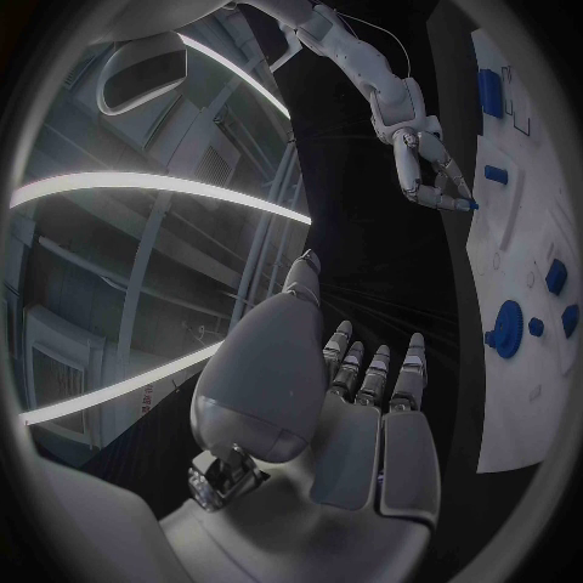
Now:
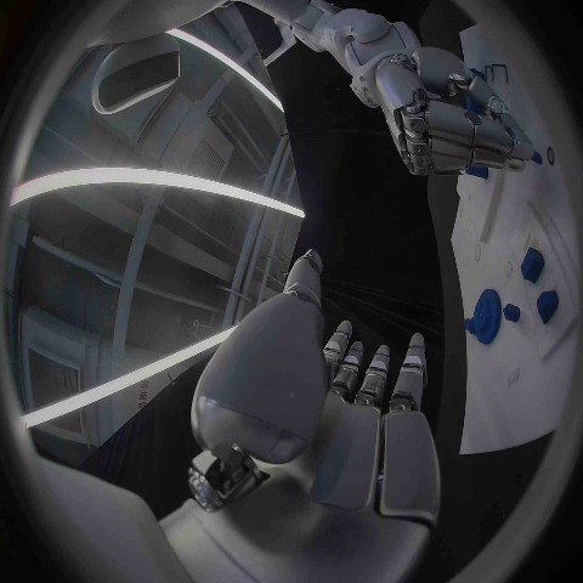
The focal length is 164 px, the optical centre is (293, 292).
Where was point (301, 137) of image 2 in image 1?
[308, 144]
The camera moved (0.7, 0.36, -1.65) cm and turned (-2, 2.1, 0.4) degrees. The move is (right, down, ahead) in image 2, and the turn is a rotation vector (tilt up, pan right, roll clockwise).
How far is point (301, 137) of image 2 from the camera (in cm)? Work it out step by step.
Match in image 1: (308, 144)
Lens distortion: too large to triangulate
Depth ≈ 137.1 cm
